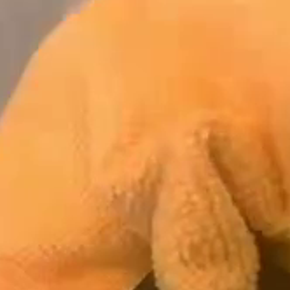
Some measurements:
Between the spot at pixel (x=231, y=222) and the cloth near (x=201, y=264), the distance is 0.8 cm.
The depth at the cloth near (x=201, y=264) is 7.8 cm.
Along the camera's viewing axis, the spot at pixel (x=221, y=135) is 8.6 cm out.
The estimated depth of the spot at pixel (x=268, y=250) from the camera is 9.1 cm.
